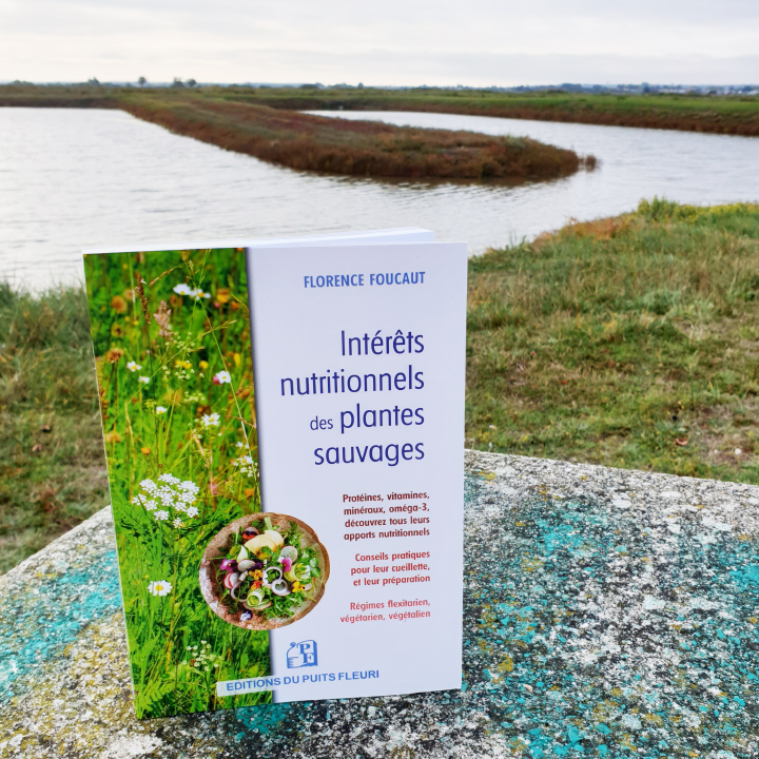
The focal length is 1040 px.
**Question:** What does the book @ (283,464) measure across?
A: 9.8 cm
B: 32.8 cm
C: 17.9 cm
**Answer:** C

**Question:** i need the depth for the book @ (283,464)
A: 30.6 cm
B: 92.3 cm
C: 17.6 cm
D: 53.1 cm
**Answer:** D

